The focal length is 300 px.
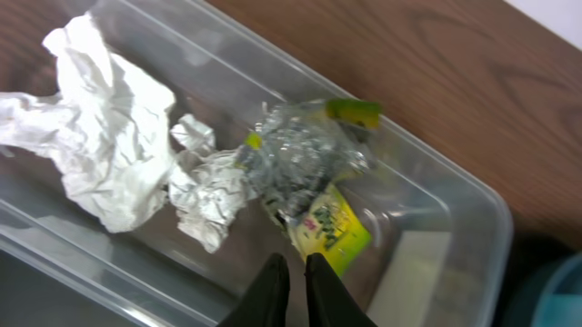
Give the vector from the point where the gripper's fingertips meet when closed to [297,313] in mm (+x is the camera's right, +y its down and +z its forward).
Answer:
(4, 74, 116)

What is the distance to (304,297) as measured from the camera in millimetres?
215

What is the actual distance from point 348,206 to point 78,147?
0.186m

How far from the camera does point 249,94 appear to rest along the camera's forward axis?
19.4 cm

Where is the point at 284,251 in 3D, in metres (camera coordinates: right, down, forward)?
(-0.007, 0.065, 0.220)

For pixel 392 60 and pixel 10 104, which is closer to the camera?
pixel 10 104

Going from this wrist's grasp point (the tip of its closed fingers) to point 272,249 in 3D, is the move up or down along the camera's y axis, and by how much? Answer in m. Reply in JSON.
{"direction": "down", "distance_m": 0.029}

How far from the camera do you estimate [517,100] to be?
0.314 m

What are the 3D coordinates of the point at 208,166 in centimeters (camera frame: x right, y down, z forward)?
(-5.8, 0.2, 20.3)

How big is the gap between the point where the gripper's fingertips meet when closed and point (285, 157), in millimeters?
86

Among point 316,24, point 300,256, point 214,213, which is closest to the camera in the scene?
point 214,213

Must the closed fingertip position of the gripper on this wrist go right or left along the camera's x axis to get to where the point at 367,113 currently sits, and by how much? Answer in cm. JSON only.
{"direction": "right", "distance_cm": 3.7}

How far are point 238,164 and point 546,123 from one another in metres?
0.336

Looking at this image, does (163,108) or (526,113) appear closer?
(163,108)

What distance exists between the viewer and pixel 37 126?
0.560ft

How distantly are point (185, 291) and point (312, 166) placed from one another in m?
0.121

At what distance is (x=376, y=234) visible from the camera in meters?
0.239

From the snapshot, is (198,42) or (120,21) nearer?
(198,42)

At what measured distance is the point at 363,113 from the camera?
0.143 metres

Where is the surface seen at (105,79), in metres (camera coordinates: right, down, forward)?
(-0.121, -0.055, 0.189)

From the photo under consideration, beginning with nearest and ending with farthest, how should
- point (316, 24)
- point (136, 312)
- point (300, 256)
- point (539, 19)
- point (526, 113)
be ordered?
point (136, 312) → point (300, 256) → point (316, 24) → point (526, 113) → point (539, 19)

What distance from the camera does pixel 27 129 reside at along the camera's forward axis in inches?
6.70

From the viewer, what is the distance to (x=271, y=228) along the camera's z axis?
222 mm

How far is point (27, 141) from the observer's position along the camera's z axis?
17.4cm

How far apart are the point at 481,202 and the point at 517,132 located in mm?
204

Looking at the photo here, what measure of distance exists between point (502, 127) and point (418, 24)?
138 mm

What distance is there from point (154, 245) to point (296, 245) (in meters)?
0.098
